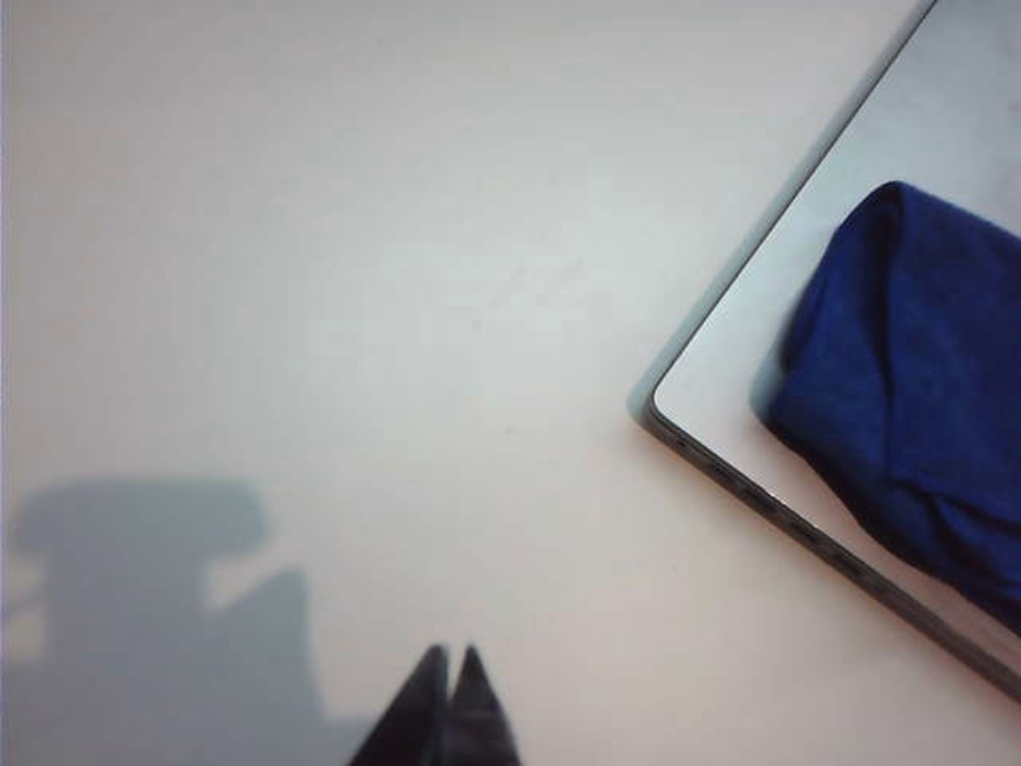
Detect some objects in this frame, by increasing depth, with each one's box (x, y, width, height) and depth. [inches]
blue folded cloth: [767, 182, 254, 452]; 11.3 in
white board: [652, 0, 369, 694]; 14.0 in

